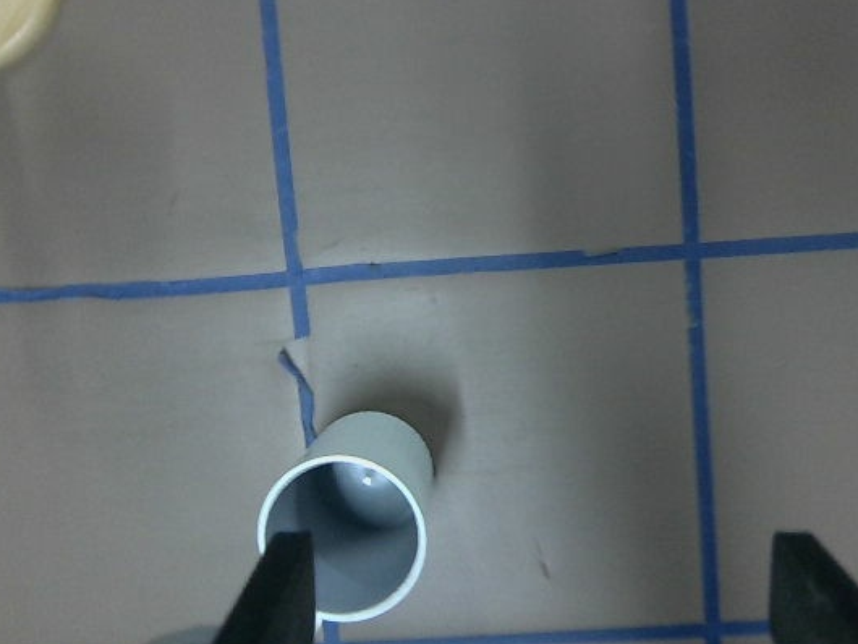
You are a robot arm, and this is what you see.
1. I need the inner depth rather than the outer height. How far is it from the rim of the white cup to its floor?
0.094 m.
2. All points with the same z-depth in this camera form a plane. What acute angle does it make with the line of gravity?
81 degrees.
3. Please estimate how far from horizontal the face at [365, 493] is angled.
4 degrees.
